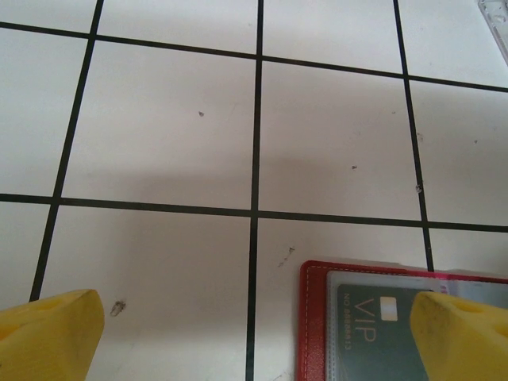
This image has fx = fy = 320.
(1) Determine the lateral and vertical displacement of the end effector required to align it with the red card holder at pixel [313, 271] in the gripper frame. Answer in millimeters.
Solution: 30 mm right, then 37 mm down
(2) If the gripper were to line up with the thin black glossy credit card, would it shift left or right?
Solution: right
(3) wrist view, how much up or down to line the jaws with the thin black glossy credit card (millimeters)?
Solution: 67 mm down
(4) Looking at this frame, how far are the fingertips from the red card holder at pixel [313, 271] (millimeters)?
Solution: roughly 75 mm
